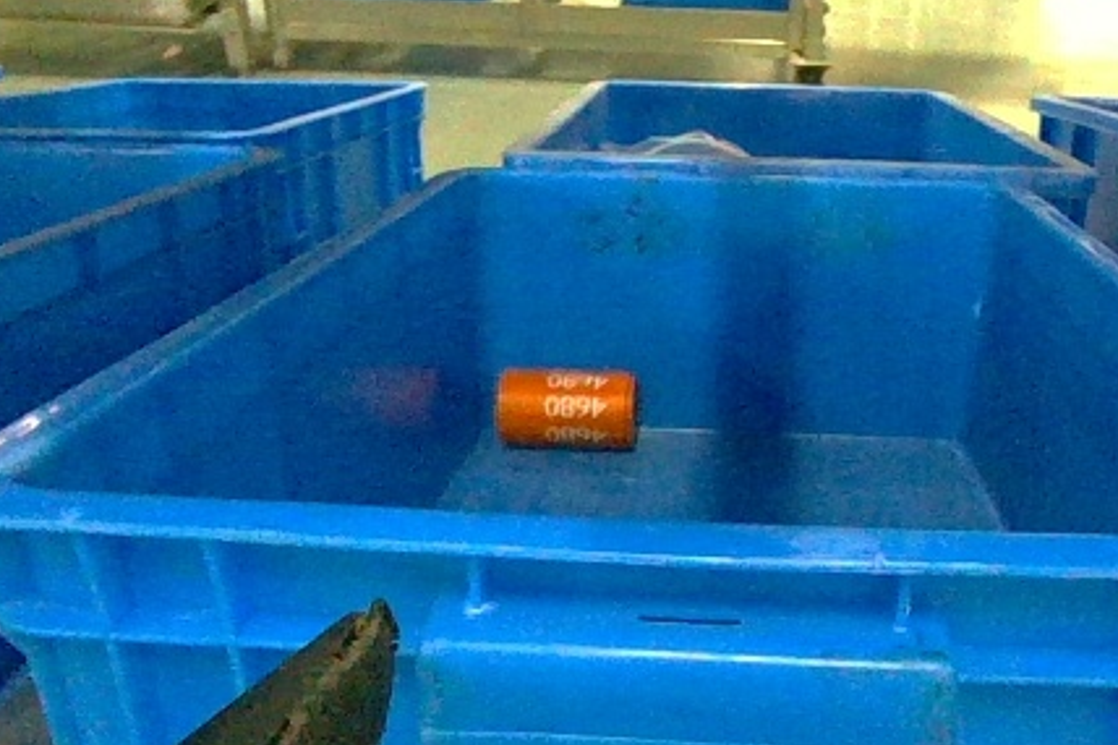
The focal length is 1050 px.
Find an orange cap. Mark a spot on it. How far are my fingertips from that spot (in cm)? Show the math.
Where the fingertips would meet: at (786, 646), depth: about 10.1 cm
Orange cap: at (568, 406), depth: about 59.7 cm
Ahead = object depth - fingertip depth = 59.7 - 10.1 = 49.6 cm
Right of the fingertips: about -8.0 cm
Down from the fingertips: about -2.4 cm
Straight-line distance = sqrt(ahead^2 + right^2 + down^2) = sqrt(49.6^2 + (-8.0)^2 + (-2.4)^2) = 50.3 cm
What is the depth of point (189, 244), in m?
0.532
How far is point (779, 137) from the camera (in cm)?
102.7
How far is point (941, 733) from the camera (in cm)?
20.3
